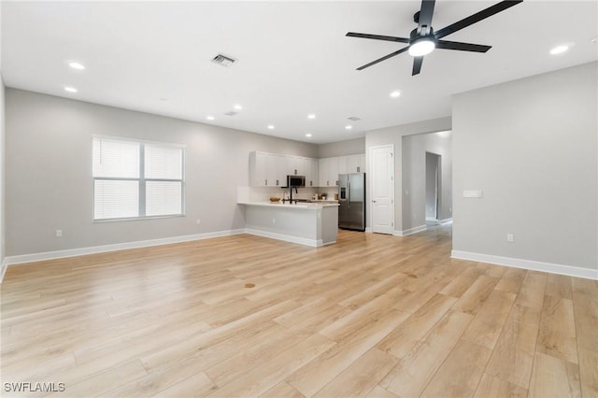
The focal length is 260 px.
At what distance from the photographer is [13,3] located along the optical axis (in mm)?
2375

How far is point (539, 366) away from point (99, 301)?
4.00 metres

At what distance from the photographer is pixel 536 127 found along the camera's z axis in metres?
3.89

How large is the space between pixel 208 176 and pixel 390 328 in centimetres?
575

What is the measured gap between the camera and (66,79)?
4.01 m

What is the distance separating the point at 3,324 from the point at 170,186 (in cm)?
410

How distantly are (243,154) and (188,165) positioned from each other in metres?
1.64

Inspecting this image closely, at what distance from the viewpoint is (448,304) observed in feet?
9.09

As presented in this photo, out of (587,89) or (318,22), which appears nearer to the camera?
(318,22)

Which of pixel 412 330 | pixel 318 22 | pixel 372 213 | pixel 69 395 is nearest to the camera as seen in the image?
pixel 69 395

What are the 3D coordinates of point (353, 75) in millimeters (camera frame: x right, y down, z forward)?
(815, -1846, 3871)

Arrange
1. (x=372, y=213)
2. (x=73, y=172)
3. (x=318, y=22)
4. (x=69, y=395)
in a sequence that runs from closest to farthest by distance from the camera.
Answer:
(x=69, y=395)
(x=318, y=22)
(x=73, y=172)
(x=372, y=213)

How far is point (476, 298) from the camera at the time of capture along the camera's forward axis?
9.60 feet

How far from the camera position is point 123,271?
3.92 m

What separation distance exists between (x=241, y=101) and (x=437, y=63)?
11.0 feet

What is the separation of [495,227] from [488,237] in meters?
0.21

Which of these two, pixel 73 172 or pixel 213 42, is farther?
pixel 73 172

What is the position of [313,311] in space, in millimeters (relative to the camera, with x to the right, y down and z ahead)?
(145, 1130, 2605)

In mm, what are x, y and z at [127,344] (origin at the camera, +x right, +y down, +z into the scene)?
(-1354, 1148, 2051)

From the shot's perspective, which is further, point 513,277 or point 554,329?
point 513,277

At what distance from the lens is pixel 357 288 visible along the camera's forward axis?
3232mm

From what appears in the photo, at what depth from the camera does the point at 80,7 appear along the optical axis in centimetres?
245

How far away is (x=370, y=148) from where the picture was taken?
746 cm
